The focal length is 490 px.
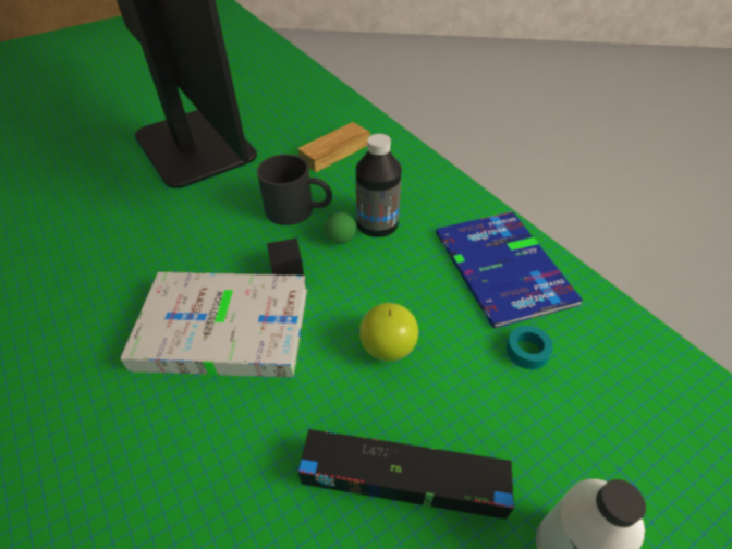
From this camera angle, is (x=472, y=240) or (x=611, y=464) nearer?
(x=611, y=464)

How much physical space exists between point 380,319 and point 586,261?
3.946ft

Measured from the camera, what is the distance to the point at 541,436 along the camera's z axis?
527 mm

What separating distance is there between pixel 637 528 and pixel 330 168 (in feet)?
2.199

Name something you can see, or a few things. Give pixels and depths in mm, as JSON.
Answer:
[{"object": "ball", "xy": [340, 228], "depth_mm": 692}, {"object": "book", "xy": [507, 269], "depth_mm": 678}, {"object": "mug", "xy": [292, 195], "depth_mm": 715}, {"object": "monitor", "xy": [203, 76], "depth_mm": 641}]

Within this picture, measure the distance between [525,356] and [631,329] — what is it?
158mm

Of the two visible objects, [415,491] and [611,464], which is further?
[611,464]

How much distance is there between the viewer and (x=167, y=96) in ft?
2.593

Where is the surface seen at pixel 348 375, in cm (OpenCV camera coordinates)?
(-2.1, 11.9, 57.7)

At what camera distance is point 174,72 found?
0.770 m

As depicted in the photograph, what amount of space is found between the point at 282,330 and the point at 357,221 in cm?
23.1

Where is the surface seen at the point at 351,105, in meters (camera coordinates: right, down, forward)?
(-0.031, -0.349, 1.002)

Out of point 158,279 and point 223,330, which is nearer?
point 223,330

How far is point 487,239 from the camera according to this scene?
719 millimetres

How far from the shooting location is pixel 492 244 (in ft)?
2.335

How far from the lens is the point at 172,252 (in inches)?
28.20

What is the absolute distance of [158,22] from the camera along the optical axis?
2.364 feet

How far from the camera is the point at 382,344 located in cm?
54.9
